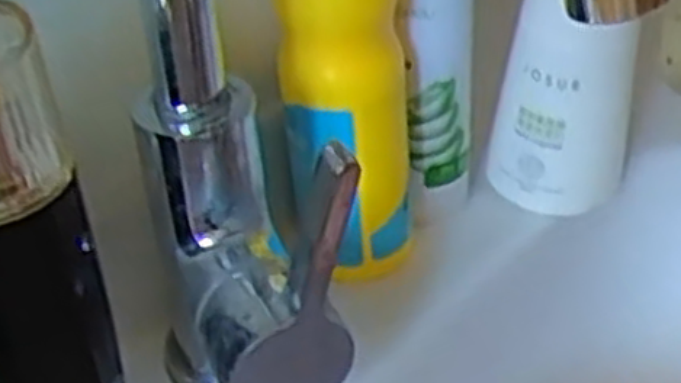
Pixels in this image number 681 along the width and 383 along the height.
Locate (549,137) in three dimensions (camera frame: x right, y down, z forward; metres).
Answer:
(0.091, -0.024, 0.450)

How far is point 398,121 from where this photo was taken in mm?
416

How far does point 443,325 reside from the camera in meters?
0.428

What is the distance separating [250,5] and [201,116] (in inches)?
3.71

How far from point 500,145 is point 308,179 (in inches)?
3.86

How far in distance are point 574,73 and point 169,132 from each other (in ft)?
0.613

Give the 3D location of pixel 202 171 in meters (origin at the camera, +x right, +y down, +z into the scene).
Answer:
(-0.044, -0.006, 0.338)

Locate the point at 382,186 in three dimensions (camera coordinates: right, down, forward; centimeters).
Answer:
(1.7, -0.2, 42.3)

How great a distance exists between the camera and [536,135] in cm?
45.3

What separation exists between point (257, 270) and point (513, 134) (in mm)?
169

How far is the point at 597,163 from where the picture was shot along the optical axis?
461mm

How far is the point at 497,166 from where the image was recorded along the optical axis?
482 millimetres

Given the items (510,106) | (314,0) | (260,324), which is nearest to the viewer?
(260,324)

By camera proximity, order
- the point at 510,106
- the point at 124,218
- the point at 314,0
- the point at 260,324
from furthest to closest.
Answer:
the point at 510,106, the point at 124,218, the point at 314,0, the point at 260,324

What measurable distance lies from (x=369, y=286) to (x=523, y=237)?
0.078 meters

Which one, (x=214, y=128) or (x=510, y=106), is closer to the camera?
(x=214, y=128)

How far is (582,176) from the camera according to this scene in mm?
463

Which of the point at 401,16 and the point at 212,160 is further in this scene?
the point at 401,16

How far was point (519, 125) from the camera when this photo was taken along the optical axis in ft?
1.499

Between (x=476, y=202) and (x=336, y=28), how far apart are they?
0.460 ft

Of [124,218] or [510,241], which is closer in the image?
[124,218]

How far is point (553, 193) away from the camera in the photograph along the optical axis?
1.527 feet

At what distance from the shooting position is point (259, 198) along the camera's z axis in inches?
13.92
